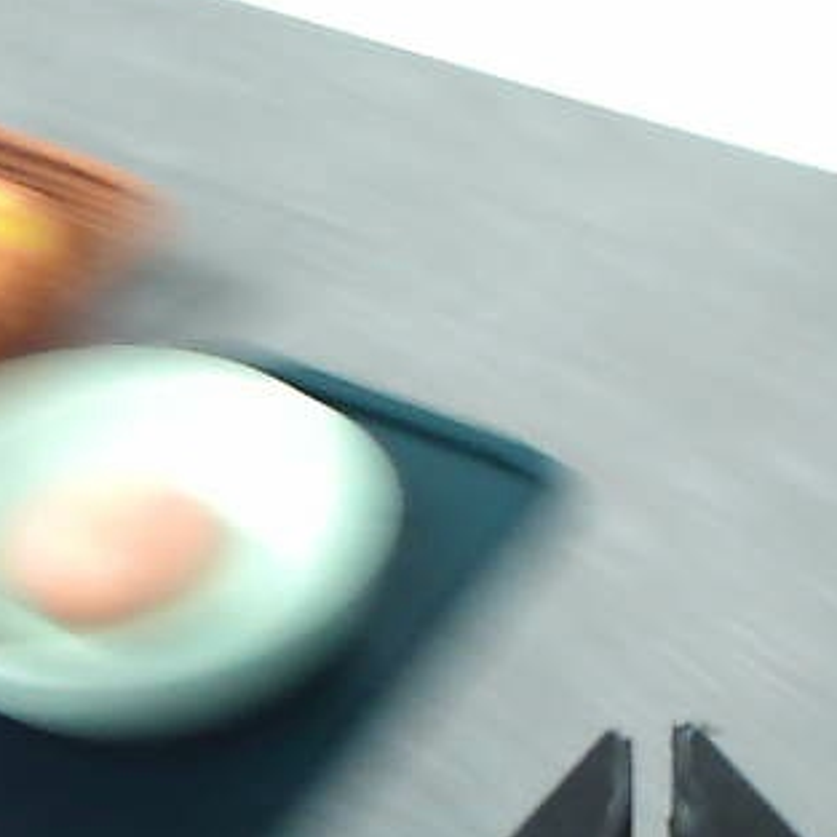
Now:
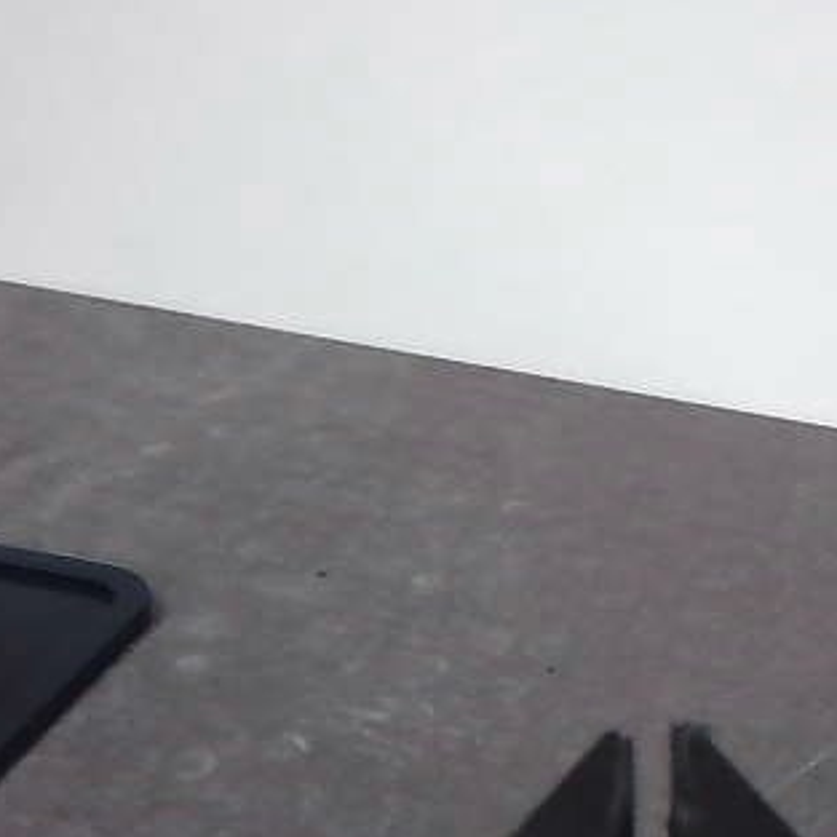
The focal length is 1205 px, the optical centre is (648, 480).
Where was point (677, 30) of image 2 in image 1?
out of view
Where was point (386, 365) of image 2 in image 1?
[776, 171]
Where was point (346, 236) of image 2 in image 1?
[749, 25]
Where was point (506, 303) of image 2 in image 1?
out of view
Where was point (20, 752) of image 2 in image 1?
[449, 648]
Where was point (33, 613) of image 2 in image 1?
[455, 486]
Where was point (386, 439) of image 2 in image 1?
[775, 278]
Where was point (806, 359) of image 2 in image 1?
out of view
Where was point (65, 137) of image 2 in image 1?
out of view
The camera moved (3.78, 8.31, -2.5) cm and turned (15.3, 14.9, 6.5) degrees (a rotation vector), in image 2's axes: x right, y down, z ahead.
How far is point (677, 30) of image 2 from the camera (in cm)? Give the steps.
Match in image 1: out of view, so can't triangulate
Estimated depth: about 65.2 cm
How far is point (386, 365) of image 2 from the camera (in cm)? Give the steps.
Match in image 1: (776, 171)
Lens distortion: small
Without the rotation = (776, 171) rotated by (-15.3, -14.9, -6.5) degrees = (443, 505)
Shift in y = 505 - 365 = 140 px
Pixels from centre = 505 - 480 = 25 px
Depth = (focal length * move down - pixels from centre * move ahead) / shift = (1205 * 8.31 - 25 * (-2.5)) / 140 = (10013.55 - (-62.5)) / 140 = 10076.05 / 140 = 72.0 cm
